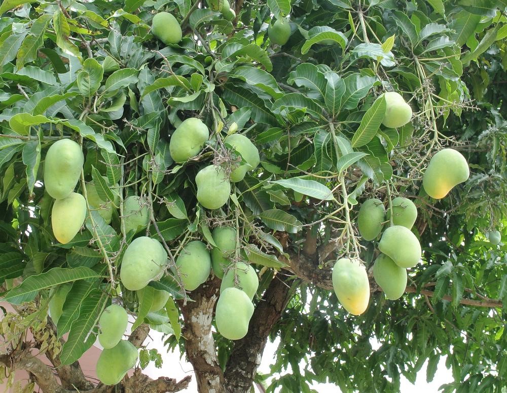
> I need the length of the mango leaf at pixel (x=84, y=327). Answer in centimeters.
17.3 cm.
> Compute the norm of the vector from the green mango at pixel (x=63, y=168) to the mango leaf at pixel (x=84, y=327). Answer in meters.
0.359 m.
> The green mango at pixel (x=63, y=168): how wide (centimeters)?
7.4 cm.
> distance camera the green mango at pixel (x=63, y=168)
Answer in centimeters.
155.7 cm.
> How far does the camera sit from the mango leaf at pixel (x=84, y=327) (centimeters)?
168.5 cm.
